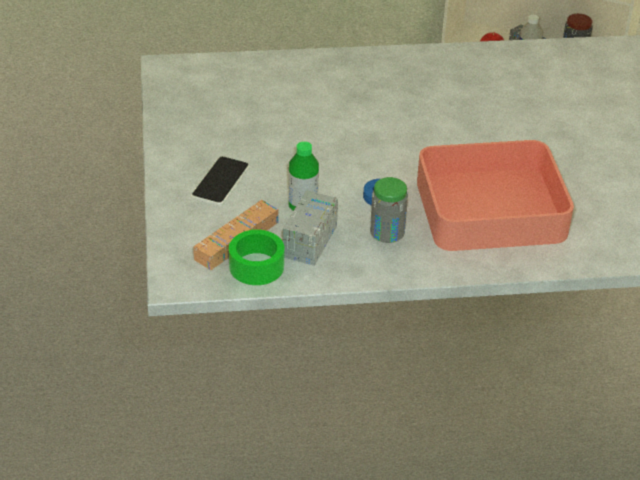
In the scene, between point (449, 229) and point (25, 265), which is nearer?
point (449, 229)

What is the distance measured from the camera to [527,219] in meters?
2.568

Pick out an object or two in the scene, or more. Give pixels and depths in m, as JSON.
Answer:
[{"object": "jar", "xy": [389, 210], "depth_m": 2.548}, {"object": "box", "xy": [310, 227], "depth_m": 2.525}]

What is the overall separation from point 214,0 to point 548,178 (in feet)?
7.762

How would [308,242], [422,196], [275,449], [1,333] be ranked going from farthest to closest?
1. [1,333]
2. [275,449]
3. [422,196]
4. [308,242]

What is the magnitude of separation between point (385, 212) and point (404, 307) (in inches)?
44.75

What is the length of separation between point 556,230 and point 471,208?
0.598ft

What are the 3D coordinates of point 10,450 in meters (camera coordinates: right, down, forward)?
(-0.735, 0.500, 3.253)

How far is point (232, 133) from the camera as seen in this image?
2.861 metres

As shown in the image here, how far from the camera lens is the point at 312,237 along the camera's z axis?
250.9cm

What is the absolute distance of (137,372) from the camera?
3.455 metres

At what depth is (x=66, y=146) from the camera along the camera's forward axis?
13.649ft

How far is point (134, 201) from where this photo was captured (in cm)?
396.9

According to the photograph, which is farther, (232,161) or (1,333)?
(1,333)

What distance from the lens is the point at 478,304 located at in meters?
3.677

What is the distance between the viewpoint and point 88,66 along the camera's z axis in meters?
4.491

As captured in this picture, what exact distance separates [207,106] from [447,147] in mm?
545

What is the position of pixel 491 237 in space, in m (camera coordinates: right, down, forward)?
(0.324, -0.005, 2.586)
